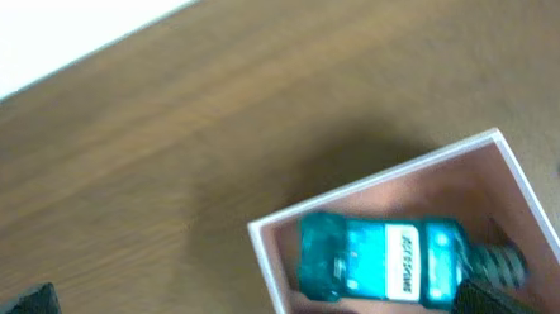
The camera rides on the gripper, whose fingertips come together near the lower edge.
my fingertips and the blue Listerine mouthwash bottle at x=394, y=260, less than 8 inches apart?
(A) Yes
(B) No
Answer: B
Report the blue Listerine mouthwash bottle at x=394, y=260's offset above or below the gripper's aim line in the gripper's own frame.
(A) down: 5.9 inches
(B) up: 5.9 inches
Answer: A
